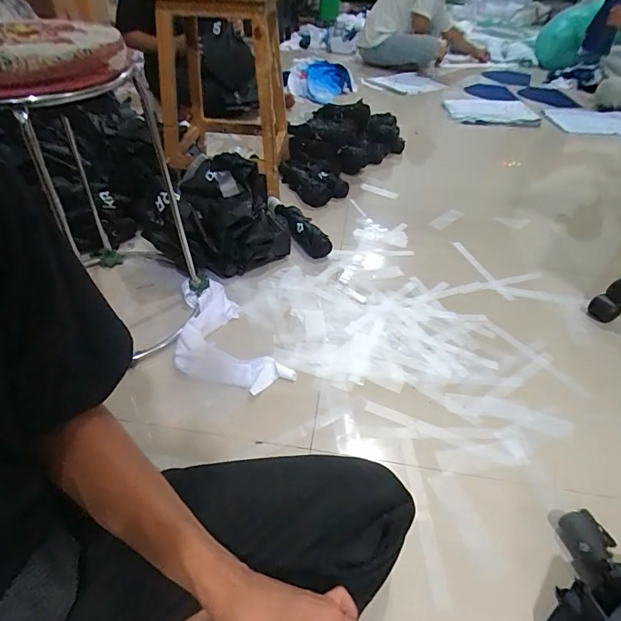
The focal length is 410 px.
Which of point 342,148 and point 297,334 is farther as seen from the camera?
point 342,148

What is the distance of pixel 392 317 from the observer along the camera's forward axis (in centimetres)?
86.5

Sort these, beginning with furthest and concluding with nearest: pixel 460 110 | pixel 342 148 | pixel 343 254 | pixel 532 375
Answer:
pixel 460 110, pixel 342 148, pixel 343 254, pixel 532 375

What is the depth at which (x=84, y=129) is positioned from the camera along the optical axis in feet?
3.405

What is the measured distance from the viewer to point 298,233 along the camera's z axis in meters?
1.045

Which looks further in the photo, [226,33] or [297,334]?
[226,33]

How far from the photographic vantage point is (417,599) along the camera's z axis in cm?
49.4

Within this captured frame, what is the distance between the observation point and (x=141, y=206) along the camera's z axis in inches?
41.08

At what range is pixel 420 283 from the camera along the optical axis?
0.948 m

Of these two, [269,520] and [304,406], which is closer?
[269,520]

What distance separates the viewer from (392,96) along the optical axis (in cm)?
220.8

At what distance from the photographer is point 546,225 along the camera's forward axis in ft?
3.754

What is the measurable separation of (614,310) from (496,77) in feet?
6.646

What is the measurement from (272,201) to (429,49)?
1652 mm

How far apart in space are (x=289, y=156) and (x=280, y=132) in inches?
3.04

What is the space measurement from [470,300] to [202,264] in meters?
0.604

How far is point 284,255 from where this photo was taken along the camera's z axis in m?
0.990

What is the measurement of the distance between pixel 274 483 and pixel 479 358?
1.603 feet

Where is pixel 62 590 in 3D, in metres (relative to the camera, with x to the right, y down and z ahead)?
(-0.200, 0.226, 0.331)

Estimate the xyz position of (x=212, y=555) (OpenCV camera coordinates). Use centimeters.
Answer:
(-8.1, 20.2, 34.0)

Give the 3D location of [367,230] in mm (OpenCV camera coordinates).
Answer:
(153, -215, 1101)

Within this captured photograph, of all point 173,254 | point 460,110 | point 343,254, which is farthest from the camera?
point 460,110

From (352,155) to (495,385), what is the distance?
2.785ft
